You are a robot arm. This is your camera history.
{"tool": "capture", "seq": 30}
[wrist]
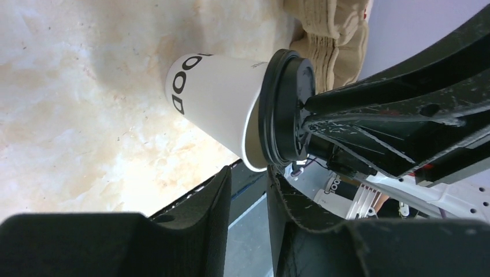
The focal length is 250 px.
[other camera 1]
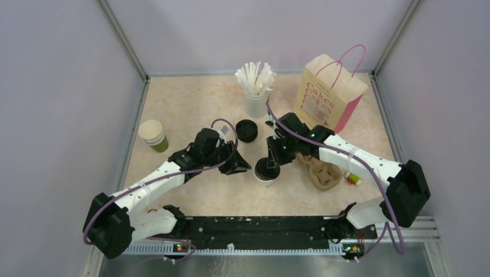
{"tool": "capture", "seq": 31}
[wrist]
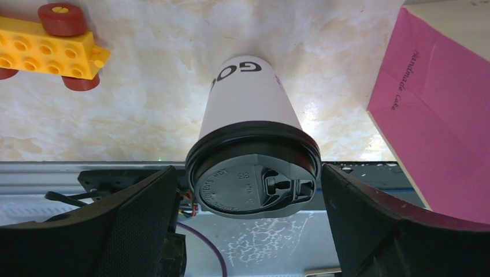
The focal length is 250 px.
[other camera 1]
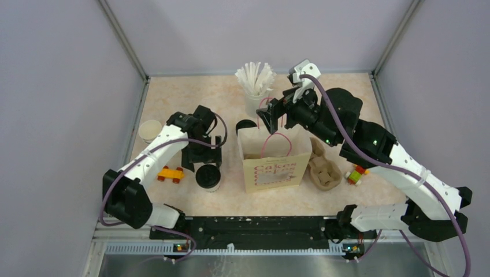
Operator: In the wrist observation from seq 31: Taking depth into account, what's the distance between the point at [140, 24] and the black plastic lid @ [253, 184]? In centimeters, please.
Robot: 15.4
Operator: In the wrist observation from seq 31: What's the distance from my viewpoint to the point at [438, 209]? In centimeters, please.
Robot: 17.7
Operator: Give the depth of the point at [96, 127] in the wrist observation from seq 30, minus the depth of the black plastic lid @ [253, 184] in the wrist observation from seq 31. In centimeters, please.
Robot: 4.0
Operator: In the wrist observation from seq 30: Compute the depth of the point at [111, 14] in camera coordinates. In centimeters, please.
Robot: 17.5
